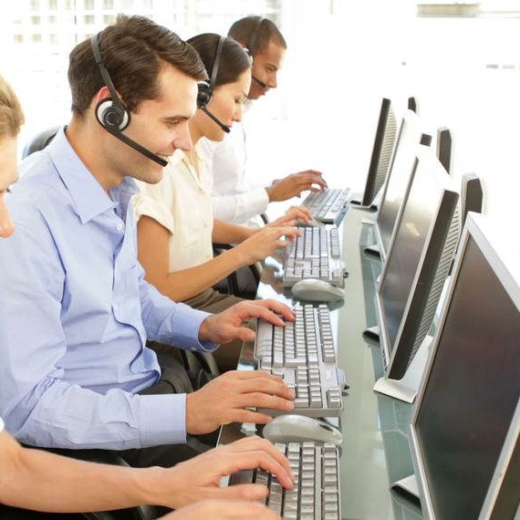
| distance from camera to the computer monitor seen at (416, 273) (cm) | 147 |
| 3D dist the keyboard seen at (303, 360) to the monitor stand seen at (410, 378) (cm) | 16 |
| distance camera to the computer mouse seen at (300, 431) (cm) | 139 |
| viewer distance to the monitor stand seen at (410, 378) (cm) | 158 |
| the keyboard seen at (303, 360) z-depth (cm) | 156 |
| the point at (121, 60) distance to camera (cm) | 162 |
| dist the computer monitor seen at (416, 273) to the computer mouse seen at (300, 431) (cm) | 27 |
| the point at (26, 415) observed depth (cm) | 144 |
